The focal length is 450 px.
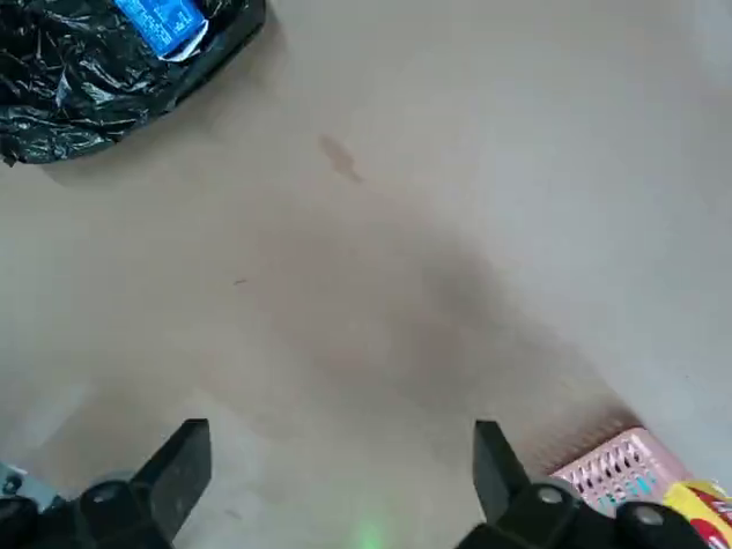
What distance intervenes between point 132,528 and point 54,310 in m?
0.631

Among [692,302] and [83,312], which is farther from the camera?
[692,302]

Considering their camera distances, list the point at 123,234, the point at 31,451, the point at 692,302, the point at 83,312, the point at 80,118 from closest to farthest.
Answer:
the point at 80,118
the point at 123,234
the point at 83,312
the point at 692,302
the point at 31,451

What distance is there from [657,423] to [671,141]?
1.522 ft

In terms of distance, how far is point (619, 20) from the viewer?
480 millimetres

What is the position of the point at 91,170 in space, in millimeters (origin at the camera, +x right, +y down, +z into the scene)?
(-317, -121, 519)

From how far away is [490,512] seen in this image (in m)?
0.123

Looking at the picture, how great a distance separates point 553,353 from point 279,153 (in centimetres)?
47.6

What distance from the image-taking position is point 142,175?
524 millimetres

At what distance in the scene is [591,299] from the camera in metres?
0.623

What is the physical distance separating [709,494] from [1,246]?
96.3 cm

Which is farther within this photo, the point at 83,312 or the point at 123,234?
the point at 83,312

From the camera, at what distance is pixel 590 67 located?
0.498 meters

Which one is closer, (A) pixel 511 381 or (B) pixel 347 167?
(B) pixel 347 167

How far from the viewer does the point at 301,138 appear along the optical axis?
515 mm

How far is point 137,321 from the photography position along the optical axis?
0.604m

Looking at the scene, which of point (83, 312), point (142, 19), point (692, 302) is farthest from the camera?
point (692, 302)

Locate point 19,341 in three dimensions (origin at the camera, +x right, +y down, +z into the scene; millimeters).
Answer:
(-474, 92, 608)

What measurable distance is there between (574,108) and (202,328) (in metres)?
0.543

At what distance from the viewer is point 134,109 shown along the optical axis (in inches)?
18.23

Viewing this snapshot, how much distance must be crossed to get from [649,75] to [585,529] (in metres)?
0.570

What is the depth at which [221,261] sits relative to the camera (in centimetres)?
57.4

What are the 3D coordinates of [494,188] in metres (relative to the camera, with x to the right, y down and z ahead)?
(0.157, -0.105, 0.551)
